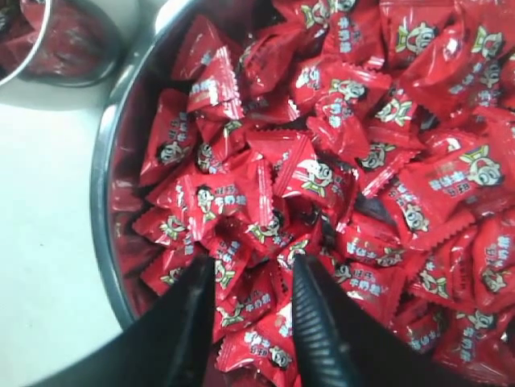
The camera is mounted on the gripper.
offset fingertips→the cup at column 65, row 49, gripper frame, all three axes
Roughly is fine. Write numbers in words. Left: six centimetres, up: six centimetres, forward: four centimetres.
